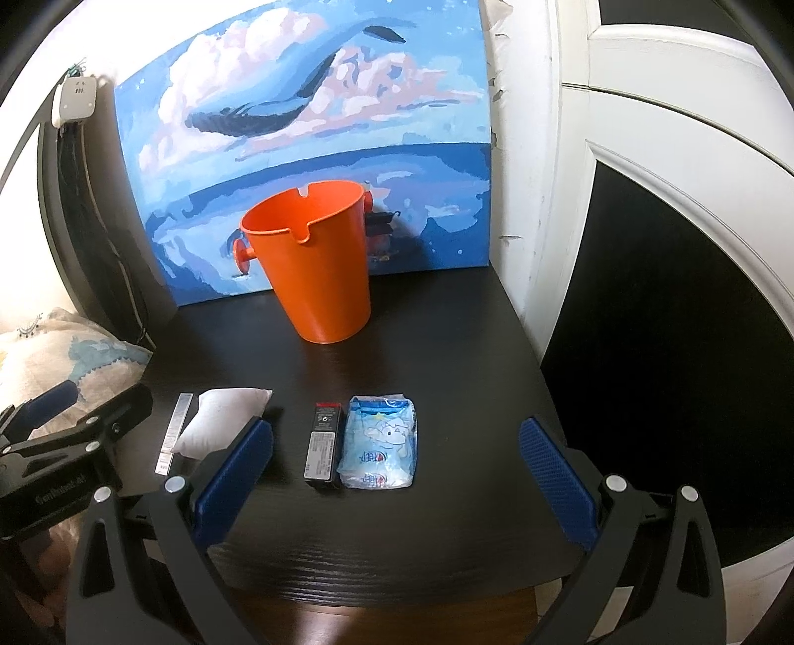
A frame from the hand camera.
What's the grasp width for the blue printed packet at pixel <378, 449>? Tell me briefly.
Best guess: 0.057 meters.
